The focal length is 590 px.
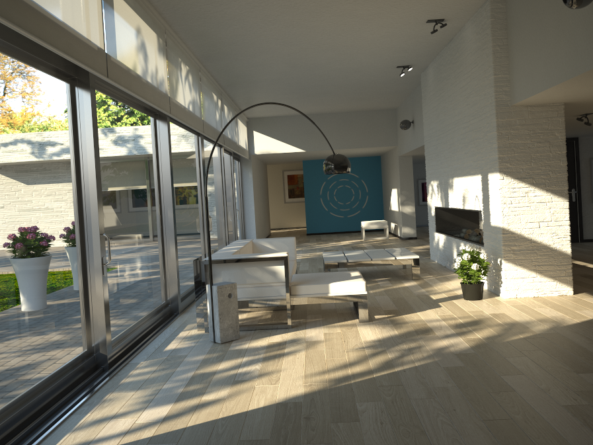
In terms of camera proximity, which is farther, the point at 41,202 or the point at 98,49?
the point at 98,49

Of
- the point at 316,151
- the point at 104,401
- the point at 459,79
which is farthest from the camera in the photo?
the point at 316,151

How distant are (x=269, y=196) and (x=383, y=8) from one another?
1517 centimetres

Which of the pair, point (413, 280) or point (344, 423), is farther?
point (413, 280)

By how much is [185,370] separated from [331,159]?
2605mm

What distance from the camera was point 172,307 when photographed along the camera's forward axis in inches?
242

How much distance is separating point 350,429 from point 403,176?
36.5ft

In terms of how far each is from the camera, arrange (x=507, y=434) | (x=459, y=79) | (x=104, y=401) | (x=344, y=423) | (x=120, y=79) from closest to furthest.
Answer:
(x=507, y=434) → (x=344, y=423) → (x=104, y=401) → (x=120, y=79) → (x=459, y=79)

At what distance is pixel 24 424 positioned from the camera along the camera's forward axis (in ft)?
10.6

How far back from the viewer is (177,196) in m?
6.52

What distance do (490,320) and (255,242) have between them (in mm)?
3142

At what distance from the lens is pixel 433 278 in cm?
760

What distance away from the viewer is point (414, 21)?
654 centimetres

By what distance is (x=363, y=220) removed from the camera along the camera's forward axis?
17.1 meters

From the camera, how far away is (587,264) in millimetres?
8029

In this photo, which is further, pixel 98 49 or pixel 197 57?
pixel 197 57

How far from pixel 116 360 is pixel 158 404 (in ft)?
3.70

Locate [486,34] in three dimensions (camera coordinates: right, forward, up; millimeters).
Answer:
(1965, 6023, 1951)

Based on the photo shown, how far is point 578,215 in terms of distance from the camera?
10.9 meters

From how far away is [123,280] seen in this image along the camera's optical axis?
4.84 m

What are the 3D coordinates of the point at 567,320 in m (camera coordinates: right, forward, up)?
(2.26, 4.92, -0.82)

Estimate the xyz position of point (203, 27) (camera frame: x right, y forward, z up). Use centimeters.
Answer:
(-100, 630, 211)

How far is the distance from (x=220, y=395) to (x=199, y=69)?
17.9 feet
